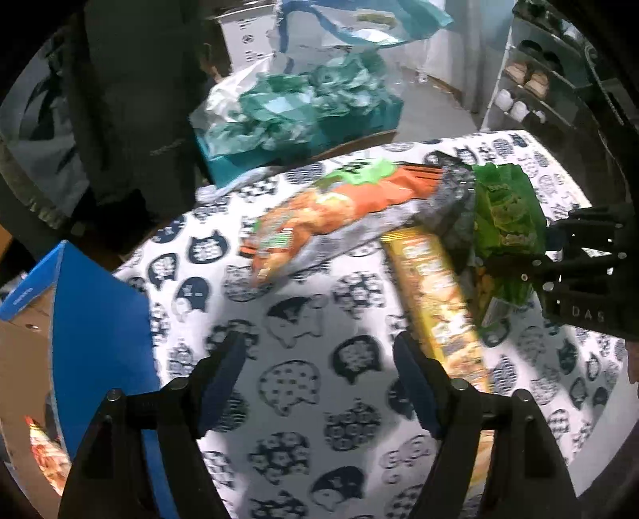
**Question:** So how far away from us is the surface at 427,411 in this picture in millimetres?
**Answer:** 66

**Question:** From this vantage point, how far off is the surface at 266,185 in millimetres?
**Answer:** 220

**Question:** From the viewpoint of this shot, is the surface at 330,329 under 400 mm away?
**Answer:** Yes.

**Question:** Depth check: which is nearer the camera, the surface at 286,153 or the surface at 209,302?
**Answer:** surface at 209,302

